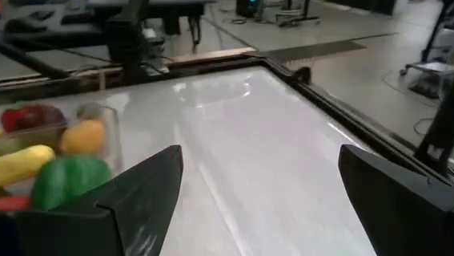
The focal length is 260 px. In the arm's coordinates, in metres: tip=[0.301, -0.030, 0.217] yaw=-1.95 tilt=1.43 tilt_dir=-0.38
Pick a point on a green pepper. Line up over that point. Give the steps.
Green pepper: pixel (69, 177)
Spot straight below the gripper: below the picture
Error right in the picture ≈ -0.196 m
Error up in the picture ≈ 0.125 m
Picture right, in the arm's axes = (cos(yaw), sin(yaw)) = (cos(-1.95), sin(-1.95)) = (-0.370, -0.929)
Picture up, in the arm's axes = (-sin(yaw), cos(yaw)) = (0.929, -0.370)
Move = error right × picture right + error up × picture up = -0.196 × (-0.370, -0.929) + 0.125 × (0.929, -0.370) = (0.189, 0.136) m
Target = tip + move = (0.301, -0.030) + (0.189, 0.136) = (0.490, 0.106) m
Length of the move = √(0.189² + 0.136²) = 0.233 m
Lined up before the move (within 0.02 m)? 0.233 ≥ 0.02, so no
